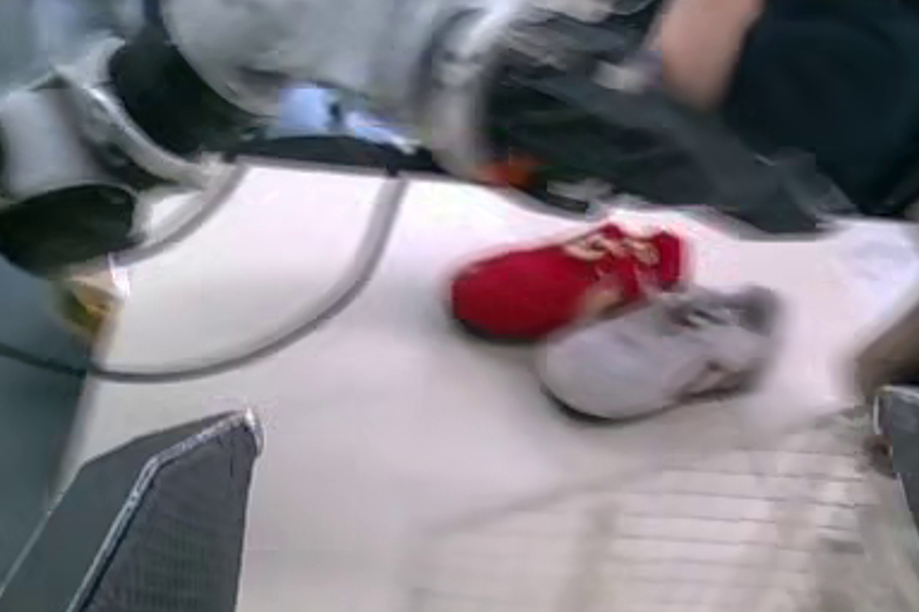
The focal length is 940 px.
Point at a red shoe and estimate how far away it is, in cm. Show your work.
Pixel: (526, 294)
Opposite edges: (455, 314), (684, 251)
Apparent span = √((684 − 455)² + (314 − 251)²) = 238 px
Physical span ≈ 16.4 cm
Depth = focal length × physical span ÷ apparent span = 940 × 16.4 ÷ 238 = 64.8 cm
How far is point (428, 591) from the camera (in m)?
0.463
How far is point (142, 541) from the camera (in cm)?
7.1
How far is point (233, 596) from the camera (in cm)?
9.6
